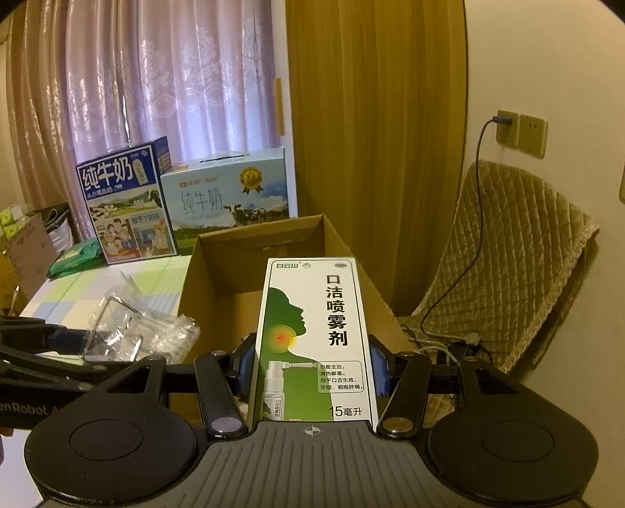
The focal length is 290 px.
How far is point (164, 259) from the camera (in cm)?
64.6
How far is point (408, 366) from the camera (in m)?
0.087
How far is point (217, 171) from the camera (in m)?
0.560
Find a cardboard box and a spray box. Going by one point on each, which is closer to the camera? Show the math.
Cardboard box: pixel (220, 193), depth ≈ 58.5 cm
Spray box: pixel (313, 372), depth ≈ 11.5 cm
Depths: 11.5 < 58.5
Closer: spray box
